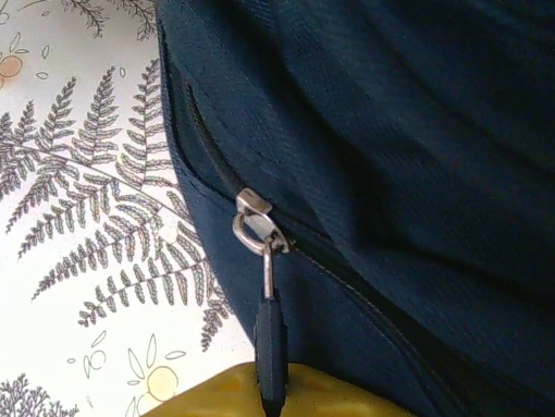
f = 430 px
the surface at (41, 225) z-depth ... 15.7 centimetres
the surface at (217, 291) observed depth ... 13.5 centimetres
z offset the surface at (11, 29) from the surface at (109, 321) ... 5.6 centimetres
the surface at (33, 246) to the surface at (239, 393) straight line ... 11.7 centimetres
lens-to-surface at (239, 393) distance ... 7.6 centimetres
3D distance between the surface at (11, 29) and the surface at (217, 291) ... 16.2 centimetres
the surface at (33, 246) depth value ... 15.4 centimetres
